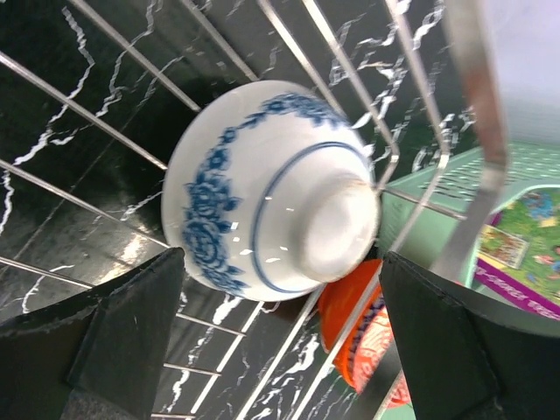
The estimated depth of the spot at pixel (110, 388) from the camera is 0.088 m.
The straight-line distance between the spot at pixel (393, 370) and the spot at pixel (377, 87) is 0.200 m.
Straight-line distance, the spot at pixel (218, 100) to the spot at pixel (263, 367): 0.226 m.
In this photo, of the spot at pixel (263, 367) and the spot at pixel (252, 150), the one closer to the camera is the spot at pixel (252, 150).
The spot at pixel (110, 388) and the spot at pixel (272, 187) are 0.085 m apart.
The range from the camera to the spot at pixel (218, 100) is 0.151 m.
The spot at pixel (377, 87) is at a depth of 0.265 m.
